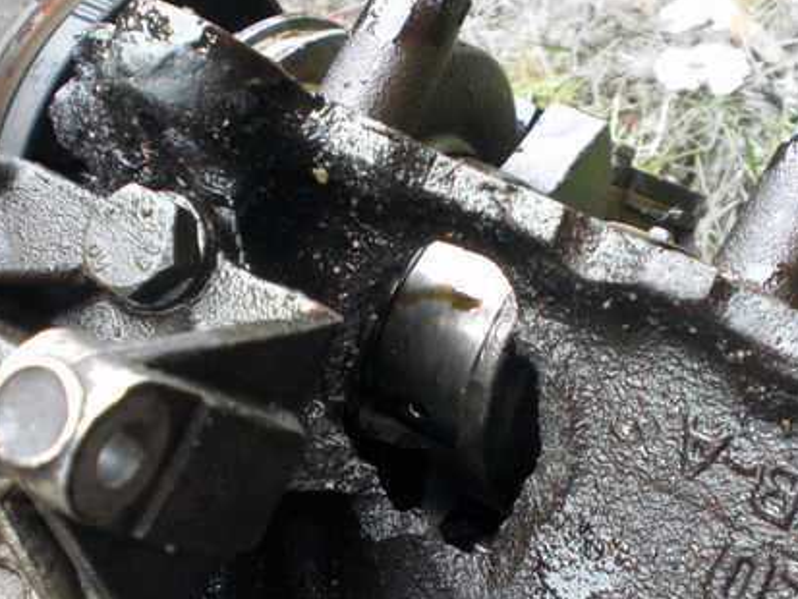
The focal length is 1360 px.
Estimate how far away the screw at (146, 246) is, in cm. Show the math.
Opposite edges: (82, 246), (211, 246)
Actual size: about 2.2 cm
Size in the image = 211 - 82 = 129 px
Depth = focal length * actual size / size in the image = 1360 * 2.2 / 129 = 23.2 cm
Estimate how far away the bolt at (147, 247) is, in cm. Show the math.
Opposite edges: (82, 246), (211, 246)
Actual size: about 2.2 cm
Size in the image = 211 - 82 = 129 px
Depth = focal length * actual size / size in the image = 1360 * 2.2 / 129 = 23.2 cm
